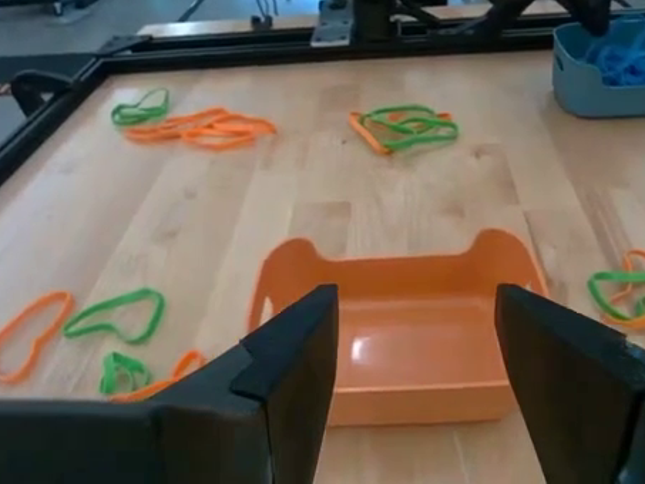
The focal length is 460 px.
<question>how far till the fingertips are even with the orange basket @ x=420, y=367</question>
<answer>Estimated 5.2 in.</answer>
<question>How far left or right of the fingertips is the orange basket @ x=420, y=367?</question>
<answer>It comes to 0.6 in to the right.</answer>
<question>What up/down adjustment of the end effector, in its own frame, centers it on the orange basket @ x=420, y=367?</question>
<answer>Roughly 4.5 in down.</answer>
